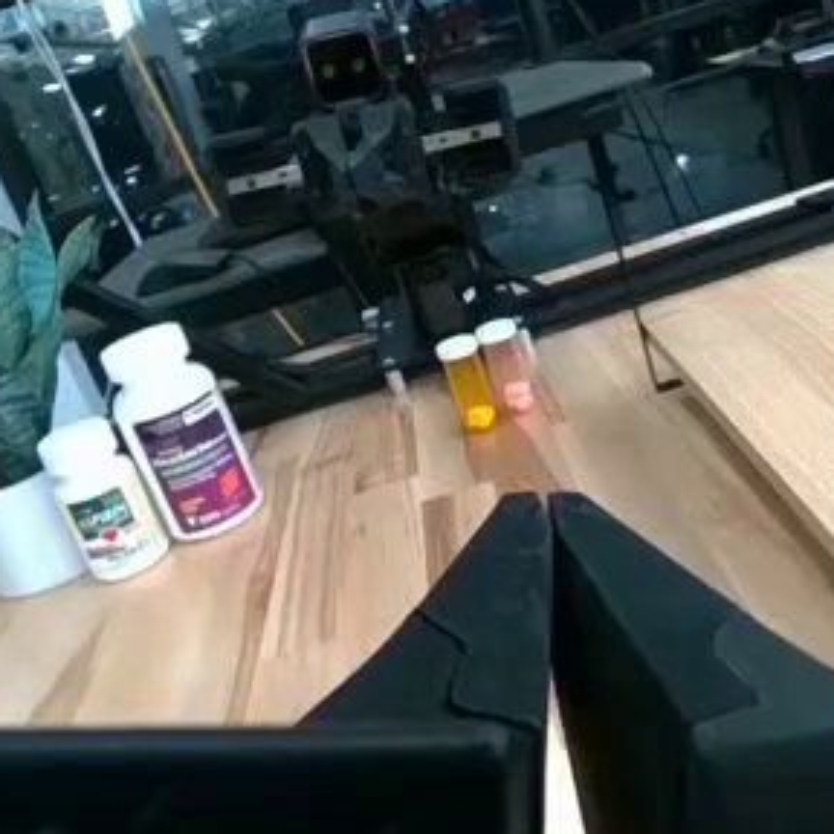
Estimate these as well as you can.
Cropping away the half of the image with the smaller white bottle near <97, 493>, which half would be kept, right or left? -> Right.
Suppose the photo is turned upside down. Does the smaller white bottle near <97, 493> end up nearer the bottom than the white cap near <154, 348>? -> No.
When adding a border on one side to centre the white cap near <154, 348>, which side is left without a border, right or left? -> Right.
